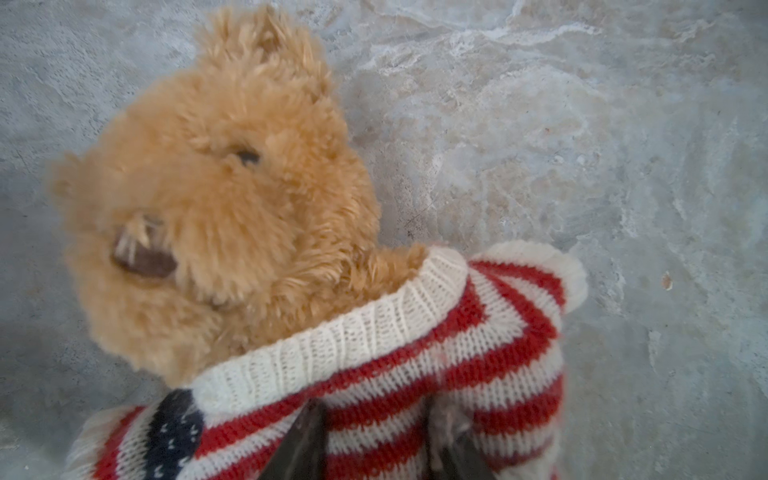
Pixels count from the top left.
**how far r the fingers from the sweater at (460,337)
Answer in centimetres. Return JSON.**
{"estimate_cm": 4.2}

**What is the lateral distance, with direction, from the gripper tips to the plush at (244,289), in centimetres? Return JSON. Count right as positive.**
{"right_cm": -3.7}

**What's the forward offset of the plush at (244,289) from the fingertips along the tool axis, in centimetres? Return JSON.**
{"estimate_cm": 0.8}

